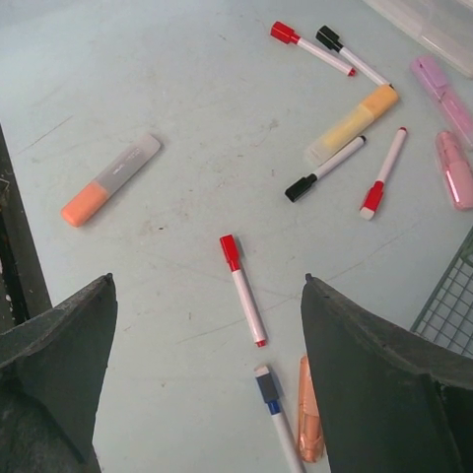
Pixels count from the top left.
**one word, left or right: which side of the orange highlighter located at [85, 204] is the yellow highlighter located at [378, 102] on in the picture?**
right

**Against the red-capped marker located at [228, 240], is the yellow highlighter located at [378, 102] down or up in the picture?**
up

**If someone slid the blue-capped marker located at [268, 388] over to the yellow highlighter located at [378, 102], would it travel up or down in the frame?**
up

**Does 50 centimeters of forward motion undershoot the yellow highlighter located at [378, 102], in terms of where the gripper's fingertips end up? (Y/N)**
N

